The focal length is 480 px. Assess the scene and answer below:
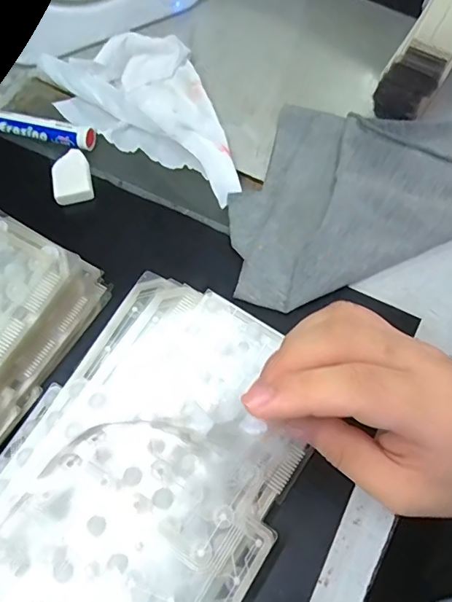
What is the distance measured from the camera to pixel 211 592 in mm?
223

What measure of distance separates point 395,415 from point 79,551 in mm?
165

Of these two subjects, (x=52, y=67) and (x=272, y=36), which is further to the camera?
(x=272, y=36)

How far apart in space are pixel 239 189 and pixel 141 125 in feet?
0.295

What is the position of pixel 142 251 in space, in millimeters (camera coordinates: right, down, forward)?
(-57, -34, 330)

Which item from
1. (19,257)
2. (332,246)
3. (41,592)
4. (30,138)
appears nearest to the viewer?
(41,592)

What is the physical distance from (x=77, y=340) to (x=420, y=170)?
26.1cm

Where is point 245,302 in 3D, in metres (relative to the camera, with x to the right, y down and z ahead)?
(0.012, 0.001, 0.305)

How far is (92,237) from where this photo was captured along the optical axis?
337 millimetres

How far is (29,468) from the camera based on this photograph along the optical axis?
25.2 centimetres

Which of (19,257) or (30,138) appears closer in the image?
(19,257)

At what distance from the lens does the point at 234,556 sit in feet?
0.753

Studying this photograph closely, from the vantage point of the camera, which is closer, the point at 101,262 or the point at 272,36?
the point at 101,262

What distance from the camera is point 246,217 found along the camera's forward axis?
33.1 cm

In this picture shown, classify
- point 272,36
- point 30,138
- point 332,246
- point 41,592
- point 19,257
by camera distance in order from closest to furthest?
point 41,592, point 19,257, point 332,246, point 30,138, point 272,36

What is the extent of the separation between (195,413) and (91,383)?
0.062 m

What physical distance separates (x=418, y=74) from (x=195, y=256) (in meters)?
0.196

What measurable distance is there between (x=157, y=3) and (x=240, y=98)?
116mm

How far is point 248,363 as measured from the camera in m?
0.268

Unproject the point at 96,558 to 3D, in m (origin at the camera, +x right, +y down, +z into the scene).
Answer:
(-0.062, 0.124, 0.231)

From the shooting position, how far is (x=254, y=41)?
1.352 feet

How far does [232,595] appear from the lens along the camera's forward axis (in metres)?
0.223

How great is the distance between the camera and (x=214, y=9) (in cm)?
42.8
